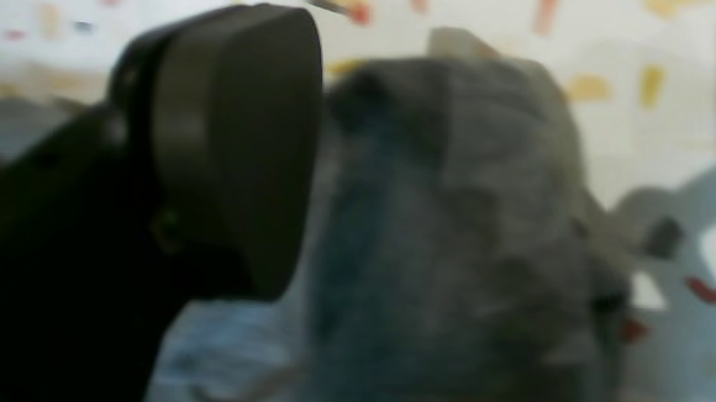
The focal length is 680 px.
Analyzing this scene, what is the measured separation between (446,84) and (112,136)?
0.07 metres

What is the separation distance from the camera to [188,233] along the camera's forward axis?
8.4cm

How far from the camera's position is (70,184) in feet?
0.24

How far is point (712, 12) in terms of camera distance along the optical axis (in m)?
0.12

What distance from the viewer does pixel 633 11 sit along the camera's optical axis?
12.8cm

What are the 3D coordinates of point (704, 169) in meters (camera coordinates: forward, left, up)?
(0.130, -0.072, 0.006)

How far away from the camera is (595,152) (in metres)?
0.14

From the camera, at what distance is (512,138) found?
0.13 meters

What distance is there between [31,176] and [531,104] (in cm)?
9.2

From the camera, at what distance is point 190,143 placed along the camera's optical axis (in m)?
0.08

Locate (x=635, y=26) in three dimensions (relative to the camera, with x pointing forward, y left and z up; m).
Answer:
(0.129, -0.056, 0.036)

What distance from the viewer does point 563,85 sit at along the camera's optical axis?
14.2 centimetres

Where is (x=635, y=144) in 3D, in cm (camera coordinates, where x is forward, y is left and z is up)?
(13.7, -5.9, 1.2)

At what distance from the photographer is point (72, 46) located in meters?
0.23
